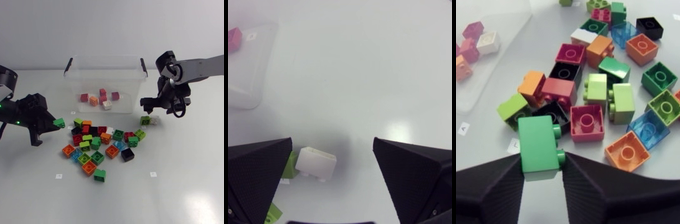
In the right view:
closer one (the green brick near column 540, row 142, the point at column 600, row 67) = green brick near column 540, row 142
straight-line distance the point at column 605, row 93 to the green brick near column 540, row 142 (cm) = 10.3
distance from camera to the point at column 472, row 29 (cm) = 19.0
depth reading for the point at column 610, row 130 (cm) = 19.5
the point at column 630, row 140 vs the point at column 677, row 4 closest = point at column 630, row 140
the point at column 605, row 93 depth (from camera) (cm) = 18.2
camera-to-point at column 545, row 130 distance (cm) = 10.4
